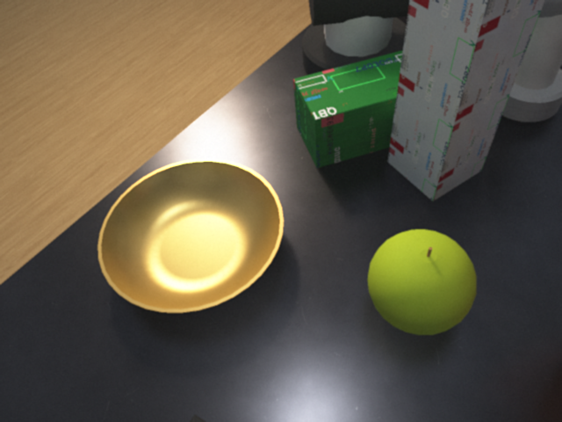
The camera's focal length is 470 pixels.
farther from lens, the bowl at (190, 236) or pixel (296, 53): Pixel (296, 53)
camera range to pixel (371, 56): 569 mm
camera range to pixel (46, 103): 1771 mm
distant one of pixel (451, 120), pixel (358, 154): Pixel (358, 154)
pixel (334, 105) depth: 470 mm
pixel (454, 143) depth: 417 mm
